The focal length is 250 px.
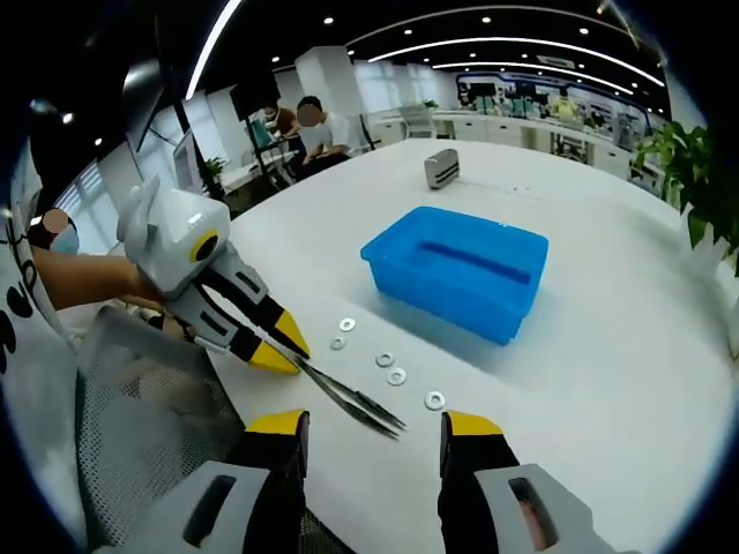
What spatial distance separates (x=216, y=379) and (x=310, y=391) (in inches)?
5.70

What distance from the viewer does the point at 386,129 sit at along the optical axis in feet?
9.87

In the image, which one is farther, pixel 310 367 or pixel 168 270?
pixel 310 367

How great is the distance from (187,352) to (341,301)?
21.8cm

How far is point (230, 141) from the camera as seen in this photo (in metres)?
3.07

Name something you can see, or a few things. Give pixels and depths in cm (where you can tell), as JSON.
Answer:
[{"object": "grey block", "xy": [439, 170], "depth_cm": 45.1}, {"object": "potted plant", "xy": [692, 161]}]

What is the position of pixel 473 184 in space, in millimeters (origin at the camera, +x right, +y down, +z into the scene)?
(224, -239, 474)

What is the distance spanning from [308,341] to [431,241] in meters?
0.20

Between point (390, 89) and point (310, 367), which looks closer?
point (310, 367)

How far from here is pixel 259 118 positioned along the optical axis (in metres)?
1.46

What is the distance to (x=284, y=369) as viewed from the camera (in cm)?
20.1

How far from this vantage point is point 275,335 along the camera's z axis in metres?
0.21

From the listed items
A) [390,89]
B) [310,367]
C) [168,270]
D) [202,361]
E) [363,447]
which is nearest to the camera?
[168,270]

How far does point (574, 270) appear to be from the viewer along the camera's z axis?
0.785 feet

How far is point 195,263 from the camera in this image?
0.14m

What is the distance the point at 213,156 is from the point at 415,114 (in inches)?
130.43

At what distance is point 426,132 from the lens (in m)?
2.55

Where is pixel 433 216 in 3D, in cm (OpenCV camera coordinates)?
(7.6, -9.5, 29.4)
